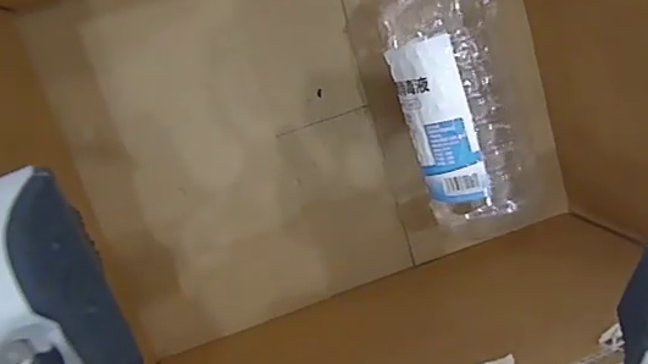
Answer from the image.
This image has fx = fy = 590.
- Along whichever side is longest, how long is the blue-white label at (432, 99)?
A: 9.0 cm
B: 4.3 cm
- A
